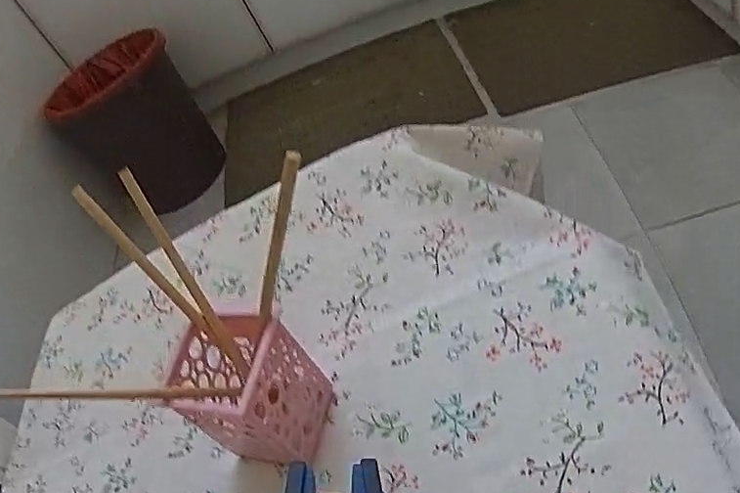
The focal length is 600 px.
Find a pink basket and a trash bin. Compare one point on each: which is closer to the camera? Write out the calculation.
Pink basket: at (276, 419), depth ≈ 39.5 cm
Trash bin: at (124, 105), depth ≈ 92.4 cm
Comparison: 39.5 < 92.4
Answer: pink basket
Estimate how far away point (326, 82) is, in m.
1.178
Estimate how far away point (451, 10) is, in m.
1.138
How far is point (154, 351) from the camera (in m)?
0.560
